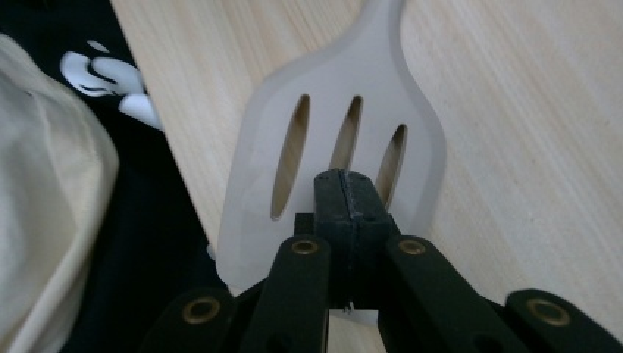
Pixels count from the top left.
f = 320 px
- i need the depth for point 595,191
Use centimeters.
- The camera is 11.9 cm from point 595,191.
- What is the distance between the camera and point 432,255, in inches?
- It's about 2.7 in away.
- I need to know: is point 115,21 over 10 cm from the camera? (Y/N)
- Y
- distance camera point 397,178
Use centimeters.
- Maybe 12.9 cm.
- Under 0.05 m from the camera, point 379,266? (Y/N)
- N
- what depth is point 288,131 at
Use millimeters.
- 137 mm or so.
